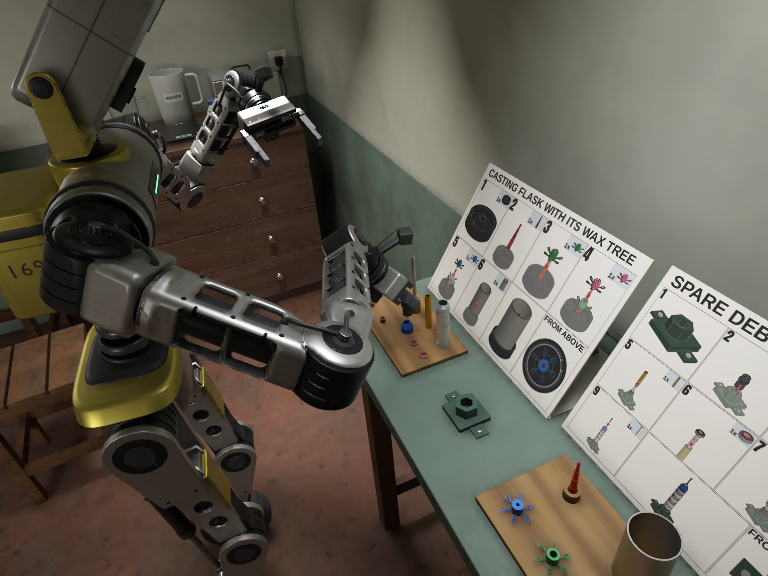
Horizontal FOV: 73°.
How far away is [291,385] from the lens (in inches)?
23.39

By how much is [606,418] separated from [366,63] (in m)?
1.425

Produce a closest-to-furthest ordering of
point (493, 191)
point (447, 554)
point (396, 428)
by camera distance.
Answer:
point (396, 428), point (493, 191), point (447, 554)

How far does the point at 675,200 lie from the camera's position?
79.0 centimetres

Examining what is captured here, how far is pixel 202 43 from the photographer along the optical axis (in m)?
2.261

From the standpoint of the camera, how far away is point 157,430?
836mm

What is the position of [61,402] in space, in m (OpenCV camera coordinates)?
(-1.187, 0.421, 1.912)

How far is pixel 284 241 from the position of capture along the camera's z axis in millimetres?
2406

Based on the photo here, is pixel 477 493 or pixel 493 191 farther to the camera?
pixel 493 191

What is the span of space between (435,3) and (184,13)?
1.414 metres

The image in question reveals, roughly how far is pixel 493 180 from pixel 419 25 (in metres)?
0.576

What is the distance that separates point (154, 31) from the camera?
2168 millimetres

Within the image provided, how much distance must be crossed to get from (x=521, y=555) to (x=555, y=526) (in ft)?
0.212

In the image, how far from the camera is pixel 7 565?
160.2 centimetres

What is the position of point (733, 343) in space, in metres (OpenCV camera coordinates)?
(0.436, 0.069, 0.648)

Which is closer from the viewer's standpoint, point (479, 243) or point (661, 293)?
point (661, 293)

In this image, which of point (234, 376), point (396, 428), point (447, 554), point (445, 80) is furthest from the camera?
point (234, 376)

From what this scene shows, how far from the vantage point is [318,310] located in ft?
8.285

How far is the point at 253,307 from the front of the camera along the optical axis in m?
2.563

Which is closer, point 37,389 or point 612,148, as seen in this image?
point 612,148

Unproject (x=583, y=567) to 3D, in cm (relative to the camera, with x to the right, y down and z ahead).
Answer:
(25.1, 35.1, 65.3)

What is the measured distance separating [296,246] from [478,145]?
1358 mm

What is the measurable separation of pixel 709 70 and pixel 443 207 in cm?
87.6
